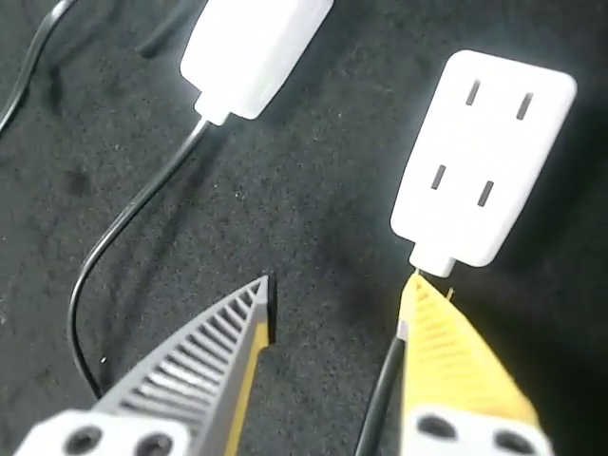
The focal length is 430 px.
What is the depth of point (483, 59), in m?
0.105
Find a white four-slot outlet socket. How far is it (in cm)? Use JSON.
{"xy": [482, 157], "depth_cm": 10.6}
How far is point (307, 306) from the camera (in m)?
0.145
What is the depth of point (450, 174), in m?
0.109
